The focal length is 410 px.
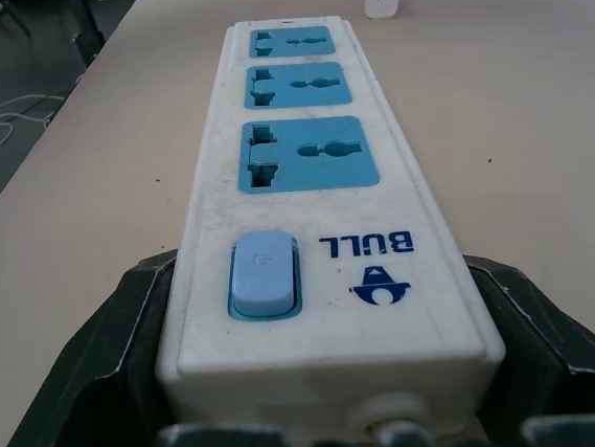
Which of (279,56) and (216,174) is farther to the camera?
(279,56)

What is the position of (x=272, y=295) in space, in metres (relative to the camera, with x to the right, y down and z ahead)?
(-0.004, 0.012, 0.067)

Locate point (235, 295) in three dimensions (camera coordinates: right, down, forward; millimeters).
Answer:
(-10, 12, 67)

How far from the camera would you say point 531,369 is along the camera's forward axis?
6.2 centimetres

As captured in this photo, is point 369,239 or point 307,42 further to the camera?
point 307,42

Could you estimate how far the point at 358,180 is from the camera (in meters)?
0.094

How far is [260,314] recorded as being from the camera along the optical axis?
0.067 m

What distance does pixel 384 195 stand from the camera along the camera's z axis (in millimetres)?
89

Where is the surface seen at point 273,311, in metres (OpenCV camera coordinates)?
(-0.004, 0.014, 0.067)

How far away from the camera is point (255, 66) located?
146 mm

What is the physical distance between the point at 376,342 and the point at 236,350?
2.2 centimetres

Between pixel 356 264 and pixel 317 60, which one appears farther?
pixel 317 60

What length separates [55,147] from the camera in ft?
0.632

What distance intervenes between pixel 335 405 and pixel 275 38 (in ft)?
0.474

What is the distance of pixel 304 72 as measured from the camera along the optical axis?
142 millimetres

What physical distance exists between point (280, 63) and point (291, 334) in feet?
0.366

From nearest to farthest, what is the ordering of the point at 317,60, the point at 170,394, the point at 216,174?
the point at 170,394
the point at 216,174
the point at 317,60

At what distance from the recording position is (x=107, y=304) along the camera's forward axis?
0.218 ft

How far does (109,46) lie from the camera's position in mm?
286

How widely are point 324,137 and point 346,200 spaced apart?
0.089 ft

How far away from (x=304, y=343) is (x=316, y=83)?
0.100 metres

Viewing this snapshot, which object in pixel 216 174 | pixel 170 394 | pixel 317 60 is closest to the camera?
pixel 170 394
